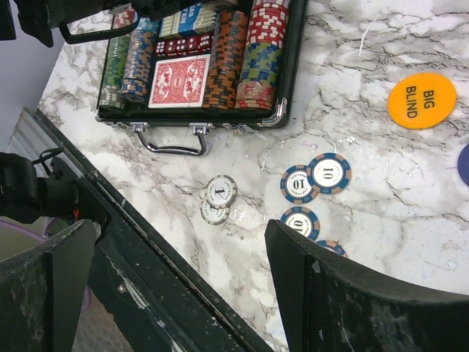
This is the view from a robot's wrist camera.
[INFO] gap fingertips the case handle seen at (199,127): 25 cm
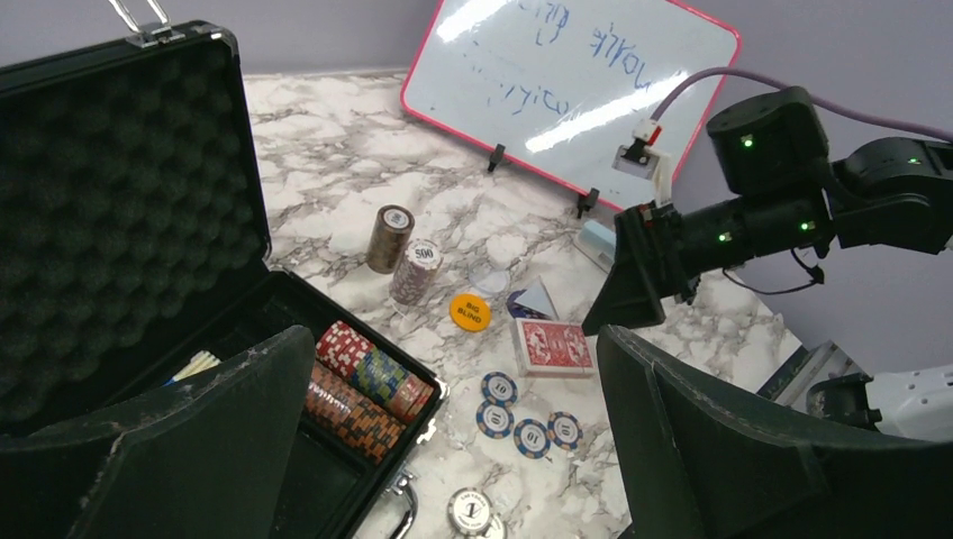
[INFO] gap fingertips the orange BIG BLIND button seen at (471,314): 40 cm
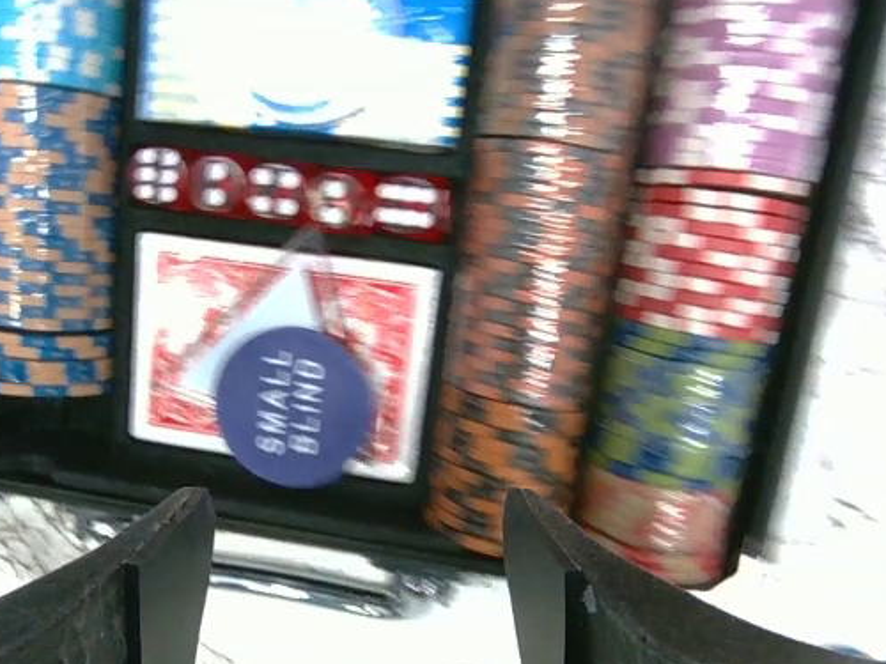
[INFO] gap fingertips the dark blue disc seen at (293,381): 8 cm
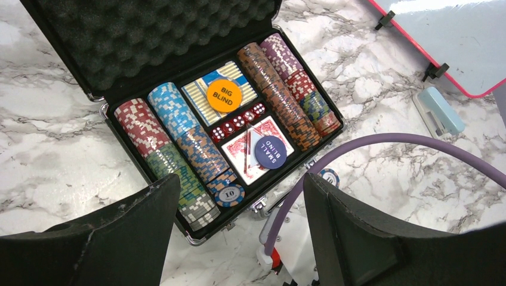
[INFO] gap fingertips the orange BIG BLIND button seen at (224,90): 23 cm
